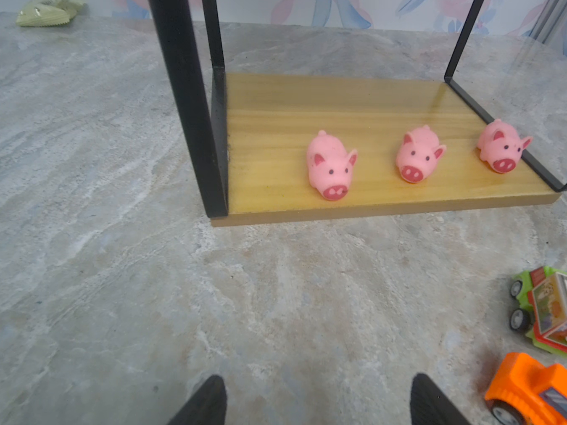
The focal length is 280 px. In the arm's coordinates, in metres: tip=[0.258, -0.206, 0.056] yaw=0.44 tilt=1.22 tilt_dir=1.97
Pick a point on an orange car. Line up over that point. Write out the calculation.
Orange car: pixel (546, 408)
Going straight down, the gripper lands at: (304, 422)
Error right in the picture ≈ 0.105 m
Error up in the picture ≈ 0.002 m
Picture right, in the arm's axes = (cos(yaw), sin(yaw)) = (cos(0.44), sin(0.44)) = (0.905, 0.426)
Picture up, in the arm's axes = (-sin(yaw), cos(yaw)) = (-0.426, 0.905)
Move = error right · picture right + error up · picture up = 0.105 · (0.905, 0.426) + 0.002 · (-0.426, 0.905) = (0.094, 0.047) m
Goal = tip + move = (0.258, -0.206) + (0.094, 0.047) = (0.352, -0.159) m
Length of the move = √(0.094² + 0.047²) = 0.105 m
Already lined up (within 0.02 m)? 0.105 ≥ 0.02, so no
